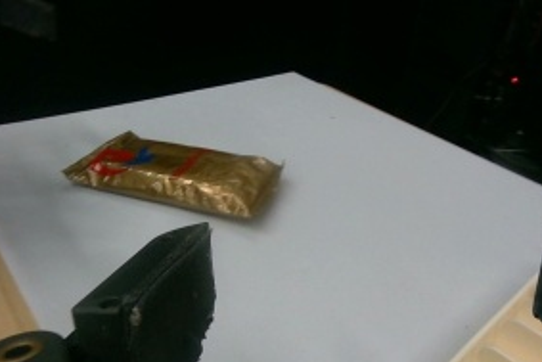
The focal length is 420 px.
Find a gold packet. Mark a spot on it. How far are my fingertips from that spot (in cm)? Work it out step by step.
Where the fingertips would meet: at (365, 253), depth ≈ 11.2 cm
Gold packet: at (202, 179), depth ≈ 38.3 cm
Forward = object depth − fingertip depth = 38.3 − 11.2 = 27.1 cm
Right of the fingertips ≈ -12.9 cm
Down from the fingertips ≈ -5.3 cm
Distance = √(forward² + right² + down²) = √(27.1² + (-12.9)² + (-5.3)²) = 30.5 cm
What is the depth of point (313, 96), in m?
0.656
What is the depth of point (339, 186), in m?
0.451
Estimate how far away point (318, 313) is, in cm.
30.7
